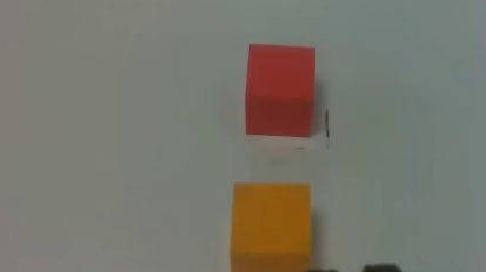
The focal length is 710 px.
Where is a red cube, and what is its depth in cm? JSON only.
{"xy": [279, 98], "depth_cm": 40.8}
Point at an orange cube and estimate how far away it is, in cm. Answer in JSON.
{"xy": [270, 220], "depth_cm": 35.9}
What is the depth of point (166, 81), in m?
0.458
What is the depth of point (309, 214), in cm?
36.3
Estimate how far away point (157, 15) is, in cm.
49.4
